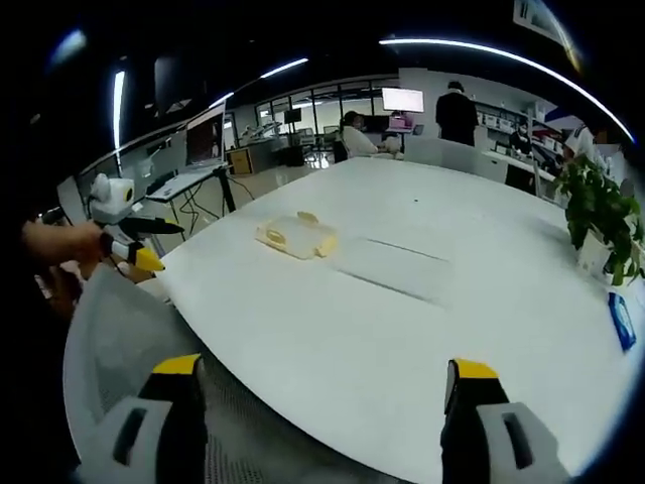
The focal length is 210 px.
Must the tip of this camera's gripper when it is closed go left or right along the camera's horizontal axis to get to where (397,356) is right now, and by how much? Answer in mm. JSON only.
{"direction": "right", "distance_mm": 73}

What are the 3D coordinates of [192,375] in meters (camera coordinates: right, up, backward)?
(-0.059, -0.053, -0.071)

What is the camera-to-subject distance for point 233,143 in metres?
5.098

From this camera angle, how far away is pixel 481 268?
30.7 centimetres

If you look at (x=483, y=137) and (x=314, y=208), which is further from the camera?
(x=483, y=137)

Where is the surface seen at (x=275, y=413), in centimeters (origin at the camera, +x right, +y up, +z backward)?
(-5.1, -16.4, -17.3)

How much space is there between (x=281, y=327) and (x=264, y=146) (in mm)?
5232

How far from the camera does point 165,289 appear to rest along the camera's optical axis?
351mm

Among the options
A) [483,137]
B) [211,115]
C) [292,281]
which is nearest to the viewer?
[292,281]

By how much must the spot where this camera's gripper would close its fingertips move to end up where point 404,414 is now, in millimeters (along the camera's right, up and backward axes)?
(69, -101, -29)

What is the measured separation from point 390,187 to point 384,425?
67.7cm

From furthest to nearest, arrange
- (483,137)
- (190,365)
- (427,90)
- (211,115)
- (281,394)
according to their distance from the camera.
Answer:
(427,90) > (483,137) > (211,115) > (281,394) > (190,365)

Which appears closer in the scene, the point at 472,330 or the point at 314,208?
the point at 472,330

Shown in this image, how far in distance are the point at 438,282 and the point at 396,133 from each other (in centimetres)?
322.5

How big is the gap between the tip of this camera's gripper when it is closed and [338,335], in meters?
0.129

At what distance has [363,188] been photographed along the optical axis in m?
0.679

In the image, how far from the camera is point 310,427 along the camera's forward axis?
0.522 ft

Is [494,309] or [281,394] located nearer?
[281,394]

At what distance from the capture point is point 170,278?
14.92 inches

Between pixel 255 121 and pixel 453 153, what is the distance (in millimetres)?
6274

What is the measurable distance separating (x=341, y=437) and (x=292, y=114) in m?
4.973

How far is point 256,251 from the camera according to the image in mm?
425

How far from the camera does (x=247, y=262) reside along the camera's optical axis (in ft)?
1.297

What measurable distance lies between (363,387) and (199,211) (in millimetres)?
3632

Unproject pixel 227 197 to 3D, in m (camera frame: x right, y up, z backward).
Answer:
(-0.441, 0.274, -0.868)

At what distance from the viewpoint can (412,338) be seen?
0.230 m

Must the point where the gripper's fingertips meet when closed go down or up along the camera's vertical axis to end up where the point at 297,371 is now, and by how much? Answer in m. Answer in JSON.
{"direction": "down", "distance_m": 0.074}
